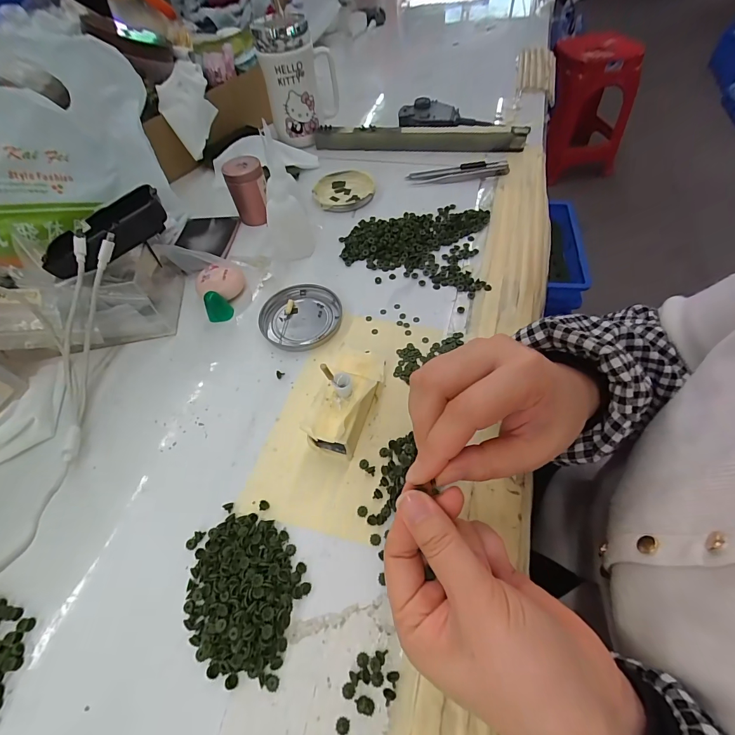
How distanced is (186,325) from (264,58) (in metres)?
0.360

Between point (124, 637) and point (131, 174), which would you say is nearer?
point (124, 637)

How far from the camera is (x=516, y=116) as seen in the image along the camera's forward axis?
1.844ft

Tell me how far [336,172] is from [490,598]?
1.690 feet

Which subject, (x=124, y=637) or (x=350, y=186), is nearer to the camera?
(x=124, y=637)

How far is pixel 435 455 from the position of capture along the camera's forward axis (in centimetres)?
17.8

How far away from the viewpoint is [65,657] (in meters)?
0.221

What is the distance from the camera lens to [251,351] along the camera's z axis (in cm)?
34.4

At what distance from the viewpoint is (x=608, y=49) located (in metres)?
1.459

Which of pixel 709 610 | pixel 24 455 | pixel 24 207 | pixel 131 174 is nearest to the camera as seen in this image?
pixel 709 610

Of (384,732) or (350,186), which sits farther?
(350,186)

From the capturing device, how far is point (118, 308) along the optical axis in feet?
1.066

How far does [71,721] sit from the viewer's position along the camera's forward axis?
0.675 feet

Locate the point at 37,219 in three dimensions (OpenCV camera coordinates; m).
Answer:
(-0.353, -0.159, 0.388)

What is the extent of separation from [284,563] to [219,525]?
5.4cm

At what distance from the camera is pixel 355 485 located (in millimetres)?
265

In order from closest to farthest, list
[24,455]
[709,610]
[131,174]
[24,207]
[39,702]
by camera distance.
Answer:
1. [709,610]
2. [39,702]
3. [24,455]
4. [24,207]
5. [131,174]

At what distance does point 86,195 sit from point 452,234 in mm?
431

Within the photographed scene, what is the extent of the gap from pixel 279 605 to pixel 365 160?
0.539 metres

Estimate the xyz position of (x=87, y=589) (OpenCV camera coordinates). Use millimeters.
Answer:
(-186, 148, 241)

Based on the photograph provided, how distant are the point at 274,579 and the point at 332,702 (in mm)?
70

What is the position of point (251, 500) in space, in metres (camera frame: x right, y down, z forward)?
(-0.085, 0.097, 0.264)

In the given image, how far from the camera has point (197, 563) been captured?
0.790 feet
